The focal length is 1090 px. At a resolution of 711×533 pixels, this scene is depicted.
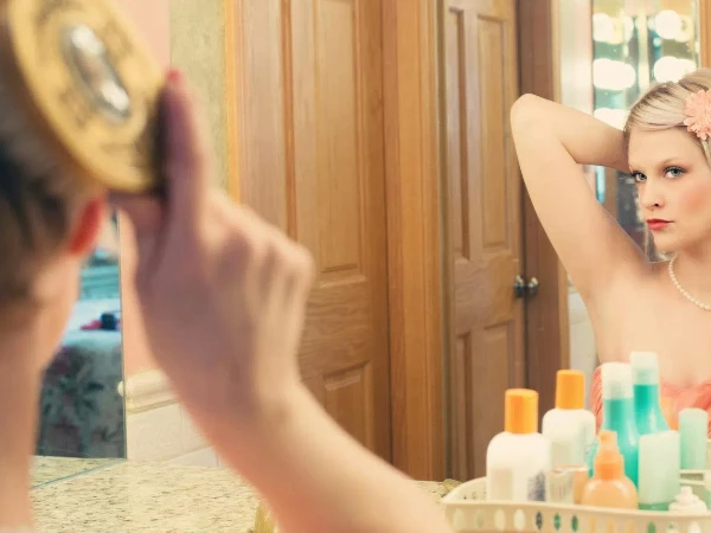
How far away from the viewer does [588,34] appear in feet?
7.26

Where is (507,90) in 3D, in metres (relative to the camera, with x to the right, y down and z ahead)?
(0.35, -0.40, 2.48)

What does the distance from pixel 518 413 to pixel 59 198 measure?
0.59 meters

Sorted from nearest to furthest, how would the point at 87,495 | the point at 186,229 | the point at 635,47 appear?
1. the point at 186,229
2. the point at 87,495
3. the point at 635,47

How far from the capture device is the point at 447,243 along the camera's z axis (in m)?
2.53

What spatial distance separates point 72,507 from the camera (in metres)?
1.15

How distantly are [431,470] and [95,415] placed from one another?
143 cm

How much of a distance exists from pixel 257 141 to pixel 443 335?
76 cm

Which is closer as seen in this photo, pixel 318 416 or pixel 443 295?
pixel 318 416

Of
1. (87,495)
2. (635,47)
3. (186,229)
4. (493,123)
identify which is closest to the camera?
(186,229)

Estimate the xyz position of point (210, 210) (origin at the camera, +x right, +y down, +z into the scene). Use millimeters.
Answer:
(-40, -16, 302)

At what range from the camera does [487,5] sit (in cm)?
249

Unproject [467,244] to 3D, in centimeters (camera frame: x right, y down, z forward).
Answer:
(26, -5, 256)

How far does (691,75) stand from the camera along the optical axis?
1316mm

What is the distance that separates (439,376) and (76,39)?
2318 mm

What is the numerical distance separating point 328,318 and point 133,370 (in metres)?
0.90

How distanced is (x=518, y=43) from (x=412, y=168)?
14.5 inches

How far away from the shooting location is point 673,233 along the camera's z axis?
129cm

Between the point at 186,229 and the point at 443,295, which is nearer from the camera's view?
the point at 186,229

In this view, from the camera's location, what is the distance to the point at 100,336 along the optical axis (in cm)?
128

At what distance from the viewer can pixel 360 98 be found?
2441mm

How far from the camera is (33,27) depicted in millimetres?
261
